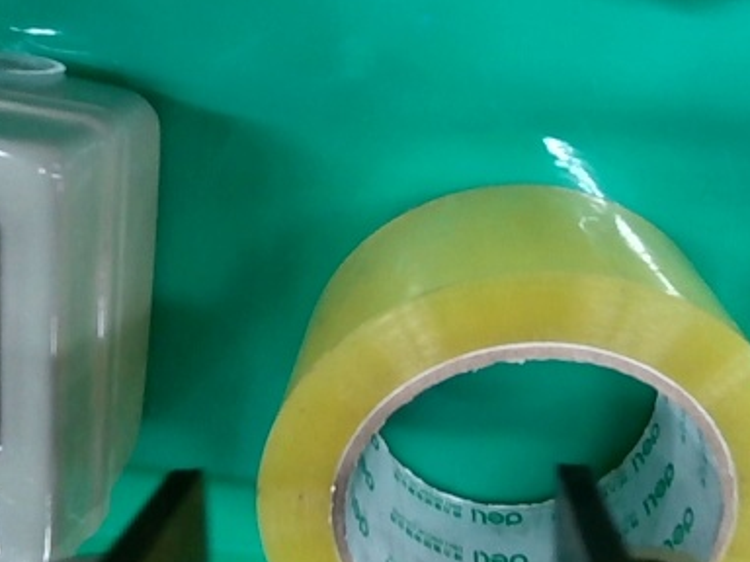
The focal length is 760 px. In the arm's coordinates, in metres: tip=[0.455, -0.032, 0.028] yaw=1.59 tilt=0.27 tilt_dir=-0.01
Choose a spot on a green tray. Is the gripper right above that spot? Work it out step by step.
Green tray: pixel (385, 26)
Spot straight below the gripper: (391, 399)
Gap right in the picture: about 0.002 m
Gap up in the picture: about 0.095 m
Picture right, in the arm's axes = (cos(yaw), sin(yaw)) = (cos(1.59), sin(1.59)) = (-0.019, 1.000)
Picture up, in the arm's axes = (-sin(yaw), cos(yaw)) = (-1.000, -0.019)
Move = gap right * picture right + gap up * picture up = 0.002 * (-0.019, 1.000) + 0.095 * (-1.000, -0.019) = (-0.095, 0.000) m
Goal = tip + move = (0.455, -0.032) + (-0.095, 0.000) = (0.360, -0.032) m
Length of the move = sqrt((-0.095)^2 + 0.000^2) = 0.095 m
Lined up (within 0.02 m)? 0.095 >= 0.02, so no
